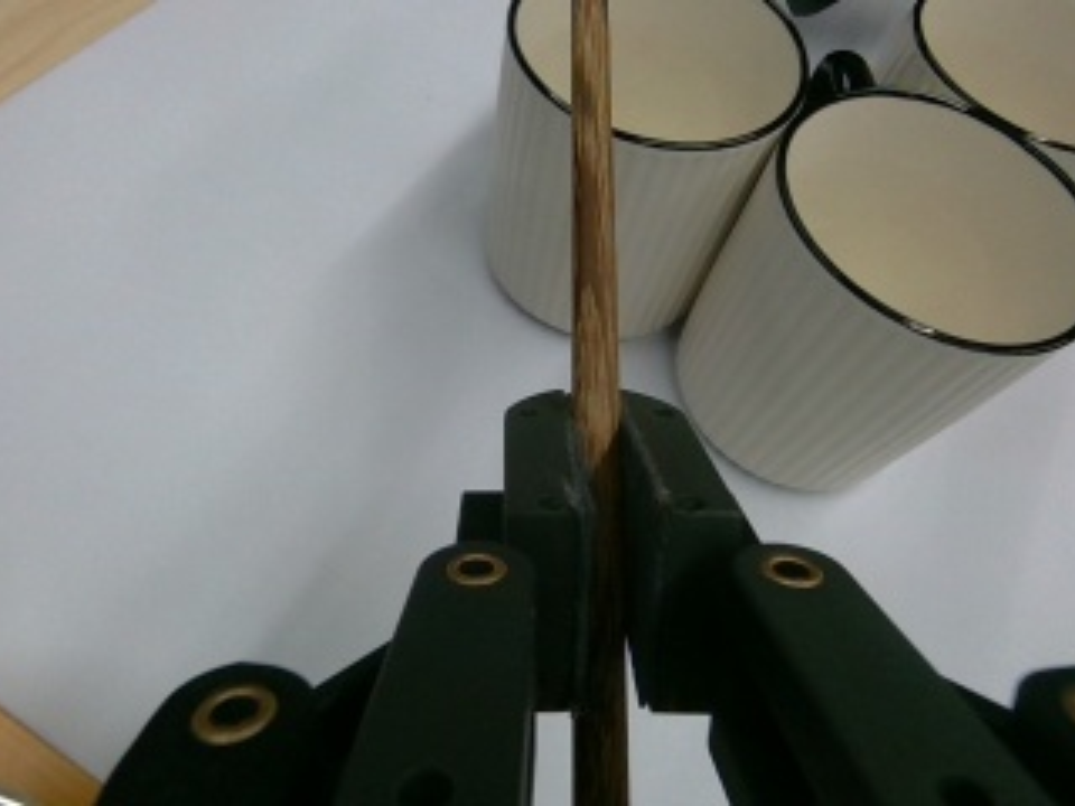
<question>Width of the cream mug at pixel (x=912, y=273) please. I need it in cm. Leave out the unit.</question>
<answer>7.8</answer>
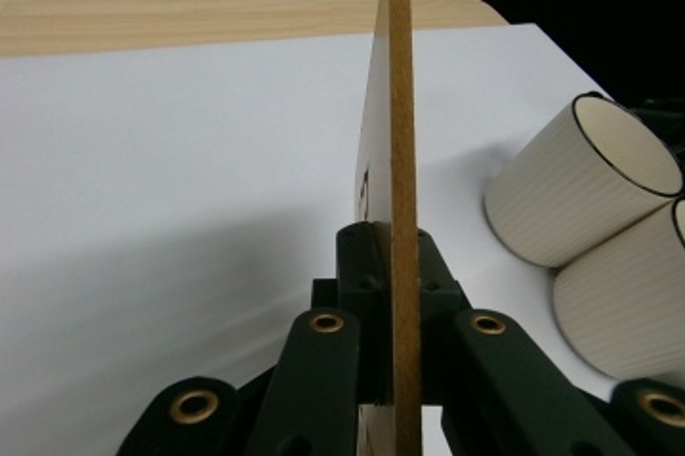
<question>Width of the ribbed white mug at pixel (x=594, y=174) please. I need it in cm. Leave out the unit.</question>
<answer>7.9</answer>
